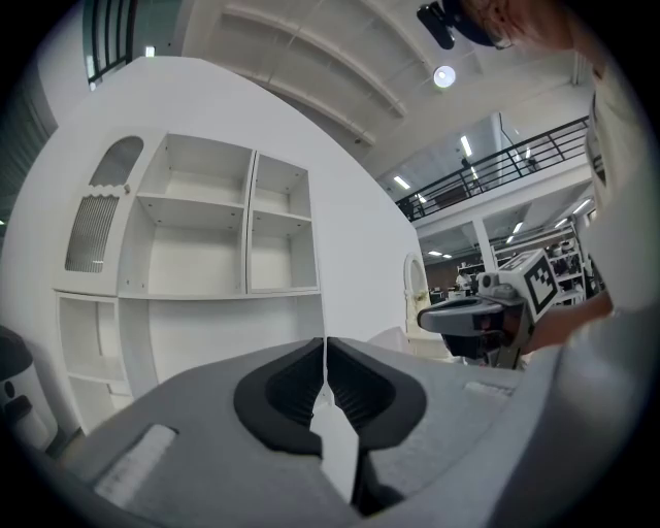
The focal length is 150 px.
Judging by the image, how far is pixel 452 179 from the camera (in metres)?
3.46

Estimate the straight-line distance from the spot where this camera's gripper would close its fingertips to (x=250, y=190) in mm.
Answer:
634

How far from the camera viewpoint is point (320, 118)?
389.4 centimetres

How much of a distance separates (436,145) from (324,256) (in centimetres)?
517.4

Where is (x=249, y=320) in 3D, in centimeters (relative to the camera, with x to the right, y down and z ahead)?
(-36.2, 27.3, 66.1)

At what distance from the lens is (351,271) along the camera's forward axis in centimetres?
112.0

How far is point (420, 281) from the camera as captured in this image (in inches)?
71.88

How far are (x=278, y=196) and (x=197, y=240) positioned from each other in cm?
52.7

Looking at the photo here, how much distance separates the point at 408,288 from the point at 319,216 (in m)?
1.24

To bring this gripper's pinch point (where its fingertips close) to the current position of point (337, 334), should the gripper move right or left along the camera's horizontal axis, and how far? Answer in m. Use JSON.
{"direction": "right", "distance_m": 0.064}

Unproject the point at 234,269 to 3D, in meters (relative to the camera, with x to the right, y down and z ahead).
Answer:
(-0.428, 0.035, 0.665)

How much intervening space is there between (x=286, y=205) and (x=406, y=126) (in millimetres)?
5568

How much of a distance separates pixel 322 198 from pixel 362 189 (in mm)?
643

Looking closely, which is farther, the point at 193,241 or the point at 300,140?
the point at 300,140

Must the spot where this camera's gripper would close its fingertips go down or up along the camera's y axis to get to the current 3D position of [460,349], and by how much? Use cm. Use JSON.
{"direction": "down", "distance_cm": 7.2}

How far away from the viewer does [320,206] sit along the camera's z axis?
108.5 centimetres

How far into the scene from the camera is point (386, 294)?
1327 mm

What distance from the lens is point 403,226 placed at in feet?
6.42

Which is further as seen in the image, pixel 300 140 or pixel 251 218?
pixel 300 140

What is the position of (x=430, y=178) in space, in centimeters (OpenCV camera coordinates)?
(339.0, -271.4, 415.7)

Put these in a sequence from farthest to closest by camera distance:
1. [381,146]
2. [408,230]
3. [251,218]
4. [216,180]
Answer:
1. [381,146]
2. [408,230]
3. [216,180]
4. [251,218]

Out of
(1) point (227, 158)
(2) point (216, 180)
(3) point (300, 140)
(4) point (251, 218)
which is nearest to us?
(4) point (251, 218)

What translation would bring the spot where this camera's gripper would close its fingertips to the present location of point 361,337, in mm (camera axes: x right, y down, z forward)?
(244, 491, 928)

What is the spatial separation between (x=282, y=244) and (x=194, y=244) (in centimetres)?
43.7

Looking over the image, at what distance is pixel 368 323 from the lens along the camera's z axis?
1113mm

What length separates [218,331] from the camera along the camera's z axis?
1.867ft

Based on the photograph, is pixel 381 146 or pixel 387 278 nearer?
pixel 387 278
